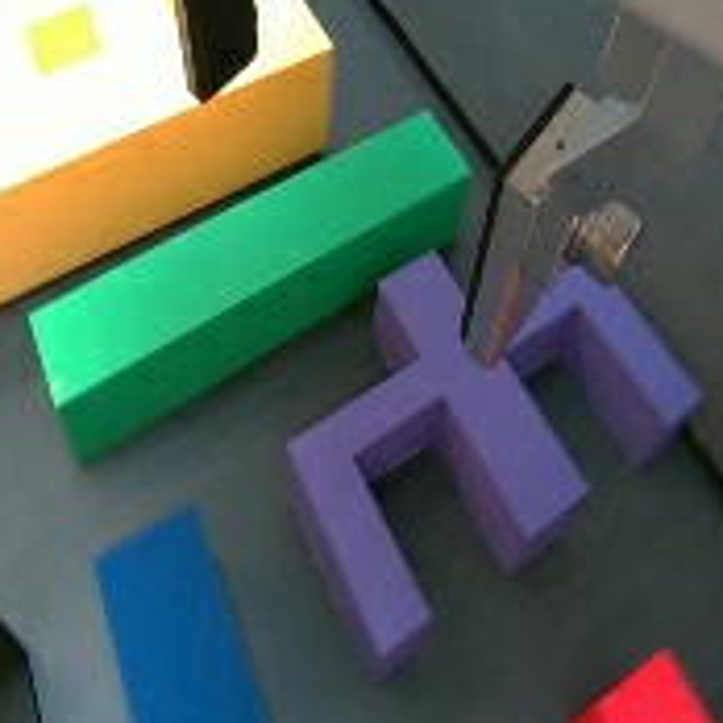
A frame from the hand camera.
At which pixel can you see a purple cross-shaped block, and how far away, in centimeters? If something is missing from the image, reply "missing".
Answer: (475, 450), 26 cm
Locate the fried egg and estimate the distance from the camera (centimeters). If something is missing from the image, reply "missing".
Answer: missing
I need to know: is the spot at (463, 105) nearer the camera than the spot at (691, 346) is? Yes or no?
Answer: No
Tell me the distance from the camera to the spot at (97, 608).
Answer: 24 cm
